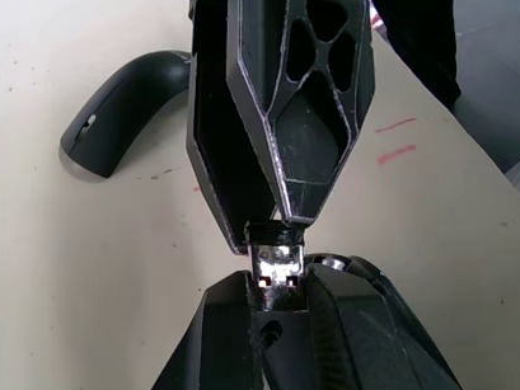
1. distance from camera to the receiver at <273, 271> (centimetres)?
10.1
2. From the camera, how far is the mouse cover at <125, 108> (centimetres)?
29.4
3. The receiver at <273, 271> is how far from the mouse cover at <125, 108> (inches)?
8.7
